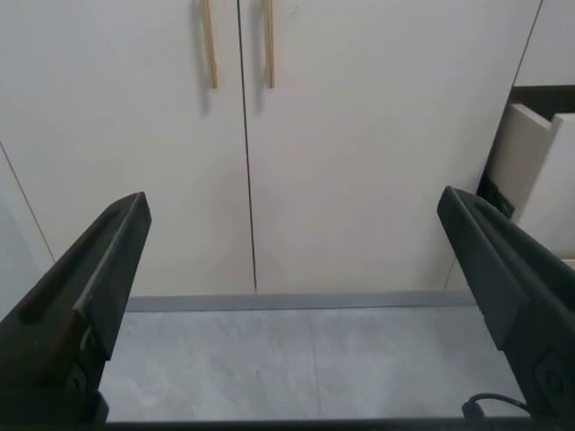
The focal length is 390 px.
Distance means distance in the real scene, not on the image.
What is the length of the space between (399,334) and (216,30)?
0.74m

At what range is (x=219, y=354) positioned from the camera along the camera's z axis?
33.99 inches

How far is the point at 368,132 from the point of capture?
2.109ft

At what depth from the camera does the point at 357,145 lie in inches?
25.80

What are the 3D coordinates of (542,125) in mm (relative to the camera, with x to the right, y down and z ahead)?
(369, -131, 581)

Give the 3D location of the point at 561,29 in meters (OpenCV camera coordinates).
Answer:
(0.388, -0.264, 0.568)

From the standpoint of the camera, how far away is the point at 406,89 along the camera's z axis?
0.60m

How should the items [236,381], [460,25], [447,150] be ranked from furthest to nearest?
[236,381] > [447,150] > [460,25]

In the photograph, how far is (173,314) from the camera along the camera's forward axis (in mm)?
935

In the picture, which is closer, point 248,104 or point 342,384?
point 248,104

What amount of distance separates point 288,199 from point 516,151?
0.38 m

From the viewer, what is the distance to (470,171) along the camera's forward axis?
69.8 centimetres

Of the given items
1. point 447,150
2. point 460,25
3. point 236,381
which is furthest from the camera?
point 236,381

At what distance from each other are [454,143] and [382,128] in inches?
5.04

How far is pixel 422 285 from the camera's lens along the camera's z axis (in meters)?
0.87

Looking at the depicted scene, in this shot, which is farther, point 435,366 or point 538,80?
point 435,366

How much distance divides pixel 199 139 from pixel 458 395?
2.360ft

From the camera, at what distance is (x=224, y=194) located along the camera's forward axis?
2.290 ft

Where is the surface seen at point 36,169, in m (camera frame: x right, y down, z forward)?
(-0.426, -0.079, 0.638)

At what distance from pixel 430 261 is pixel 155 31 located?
2.174ft

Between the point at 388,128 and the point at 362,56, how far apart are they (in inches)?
4.97

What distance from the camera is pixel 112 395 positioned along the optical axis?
77.6 centimetres

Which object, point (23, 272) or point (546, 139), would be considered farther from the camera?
point (23, 272)
